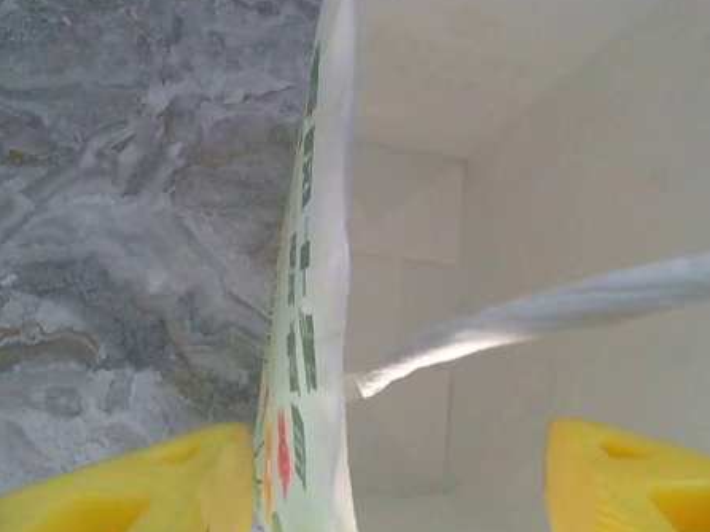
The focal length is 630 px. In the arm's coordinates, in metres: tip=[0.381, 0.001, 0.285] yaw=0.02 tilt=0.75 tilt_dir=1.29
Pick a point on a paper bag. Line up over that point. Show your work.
Paper bag: at (618, 67)
Where the gripper would land: (263, 406)
Gap right in the picture: about 0.118 m
Gap up in the picture: about 0.133 m
Picture right, in the arm's axes = (cos(yaw), sin(yaw)) = (cos(0.02), sin(0.02)) = (1.000, 0.020)
Picture up, in the arm's axes = (-sin(yaw), cos(yaw)) = (-0.020, 1.000)
Move = gap right * picture right + gap up * picture up = 0.118 * (1.000, 0.020) + 0.133 * (-0.020, 1.000) = (0.115, 0.135) m
Target = tip + move = (0.381, 0.001) + (0.115, 0.135) = (0.496, 0.136) m
Distance to move = sqrt(0.115^2 + 0.135^2) = 0.177 m
Lined up before the move (within 0.02 m)? 0.177 >= 0.02, so no
